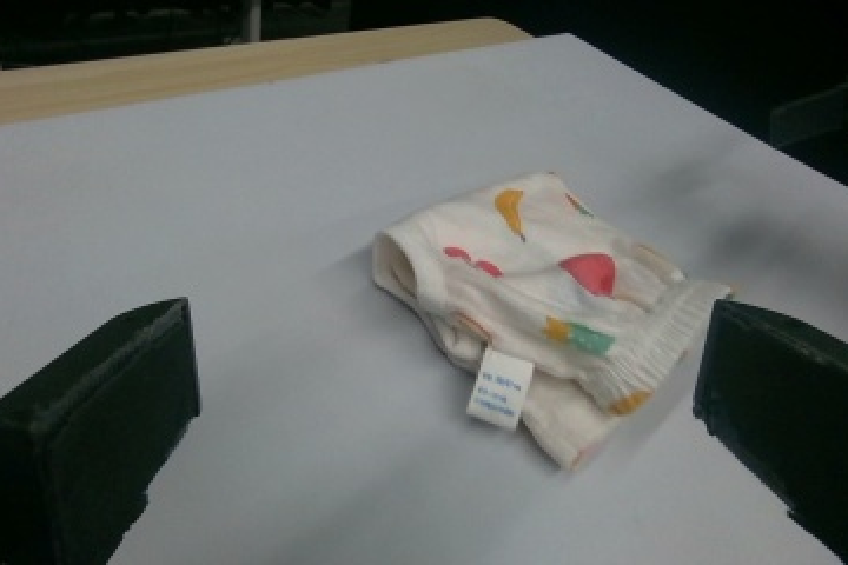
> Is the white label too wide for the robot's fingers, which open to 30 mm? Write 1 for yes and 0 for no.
0
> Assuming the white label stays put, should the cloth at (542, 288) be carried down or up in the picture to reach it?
down
